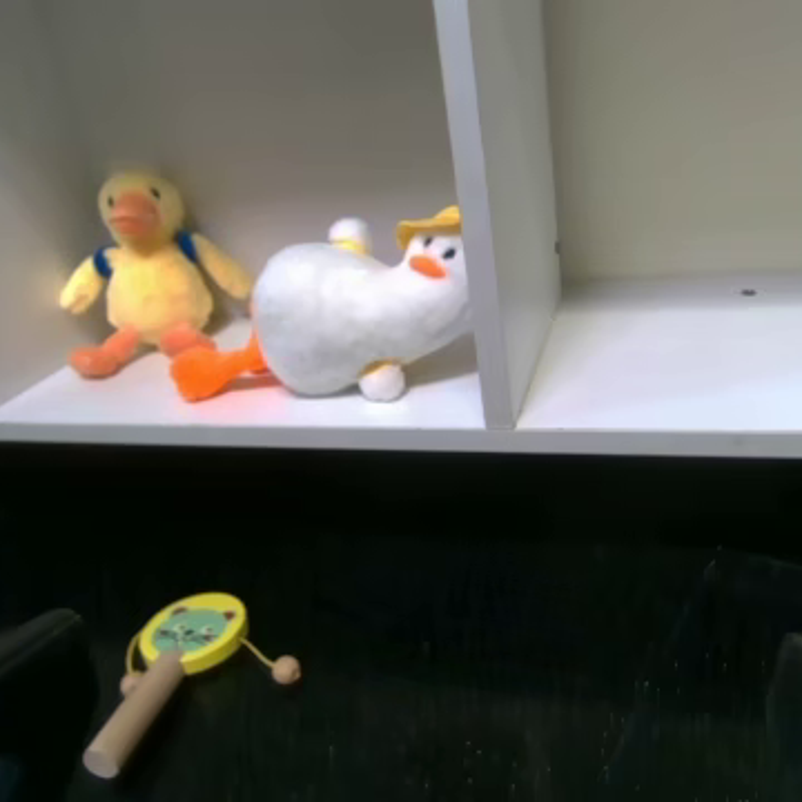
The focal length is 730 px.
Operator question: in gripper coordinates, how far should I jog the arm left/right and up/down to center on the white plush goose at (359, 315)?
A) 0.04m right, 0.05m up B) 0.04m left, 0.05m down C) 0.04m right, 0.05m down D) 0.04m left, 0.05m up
B) 0.04m left, 0.05m down
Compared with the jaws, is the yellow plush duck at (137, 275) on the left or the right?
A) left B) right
A) left
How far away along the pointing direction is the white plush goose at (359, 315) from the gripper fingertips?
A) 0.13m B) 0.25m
B) 0.25m
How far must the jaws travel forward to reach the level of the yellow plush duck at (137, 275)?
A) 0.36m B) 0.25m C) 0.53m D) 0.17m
A) 0.36m
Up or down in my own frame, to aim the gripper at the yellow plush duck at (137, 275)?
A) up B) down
B) down
